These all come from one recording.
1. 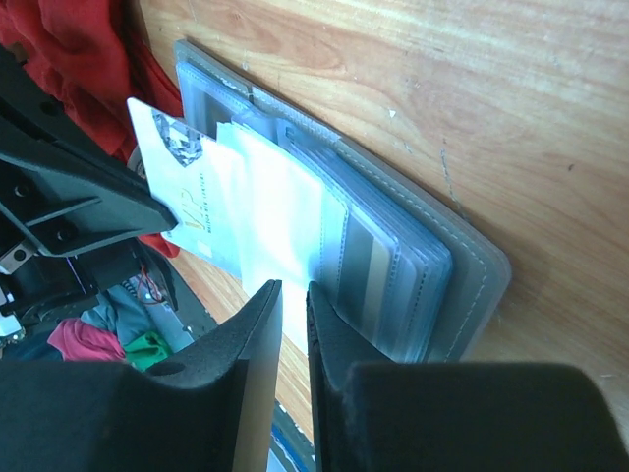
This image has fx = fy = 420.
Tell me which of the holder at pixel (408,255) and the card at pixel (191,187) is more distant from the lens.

card

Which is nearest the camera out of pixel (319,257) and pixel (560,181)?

pixel (560,181)

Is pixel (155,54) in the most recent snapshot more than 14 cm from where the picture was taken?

Yes.

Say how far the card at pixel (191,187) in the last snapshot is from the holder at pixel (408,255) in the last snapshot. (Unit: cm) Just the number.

11.0

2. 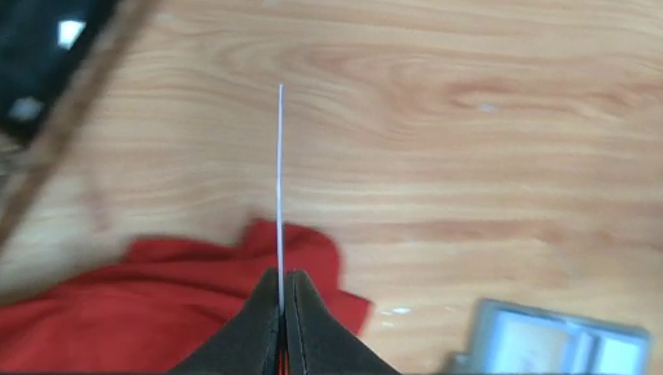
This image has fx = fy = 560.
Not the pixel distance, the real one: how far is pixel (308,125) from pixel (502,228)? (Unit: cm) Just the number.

16.1

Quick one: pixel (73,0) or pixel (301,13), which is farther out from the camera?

pixel (301,13)

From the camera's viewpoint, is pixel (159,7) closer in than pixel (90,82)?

No.

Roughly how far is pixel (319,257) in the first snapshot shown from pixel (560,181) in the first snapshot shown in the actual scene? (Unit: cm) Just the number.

7.4

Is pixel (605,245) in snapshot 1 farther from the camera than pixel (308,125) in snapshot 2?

No.

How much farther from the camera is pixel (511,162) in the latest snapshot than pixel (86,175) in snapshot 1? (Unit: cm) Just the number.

22.1

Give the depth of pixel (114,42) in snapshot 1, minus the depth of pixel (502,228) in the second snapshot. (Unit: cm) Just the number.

-21.2

